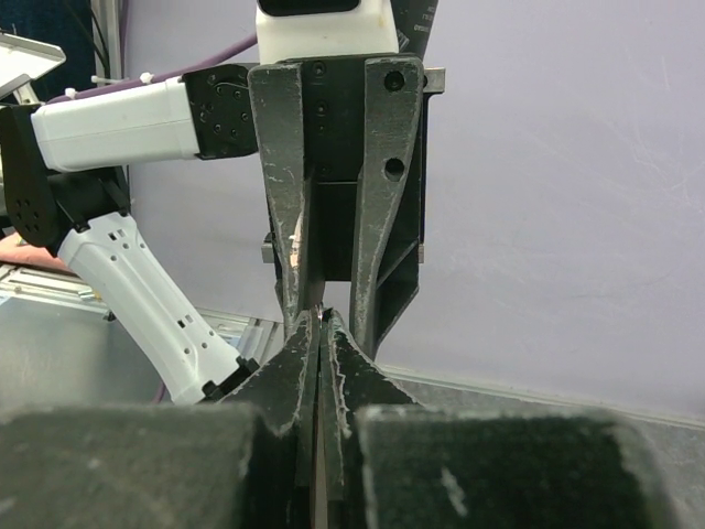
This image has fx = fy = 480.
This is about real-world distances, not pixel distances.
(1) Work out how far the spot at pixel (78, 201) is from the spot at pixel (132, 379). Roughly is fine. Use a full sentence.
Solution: The spot at pixel (78, 201) and the spot at pixel (132, 379) sit about 30 centimeters from each other.
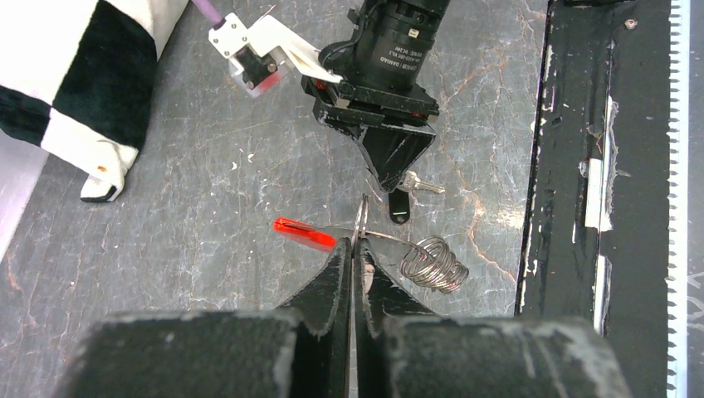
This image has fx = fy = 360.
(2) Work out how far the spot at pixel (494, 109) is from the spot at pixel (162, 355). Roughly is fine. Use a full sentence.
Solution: The spot at pixel (494, 109) and the spot at pixel (162, 355) sit about 41 centimeters from each other.
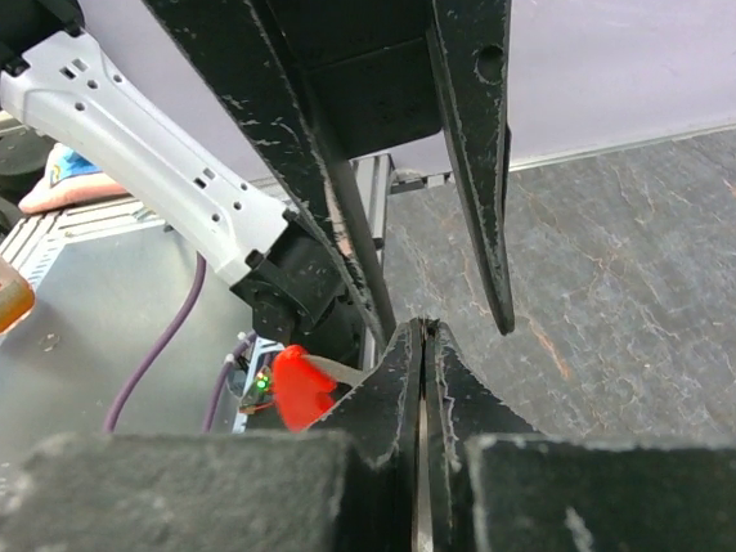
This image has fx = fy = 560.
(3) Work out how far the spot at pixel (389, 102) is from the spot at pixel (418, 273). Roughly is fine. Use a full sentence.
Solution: The spot at pixel (389, 102) and the spot at pixel (418, 273) sit about 40 centimeters from each other.
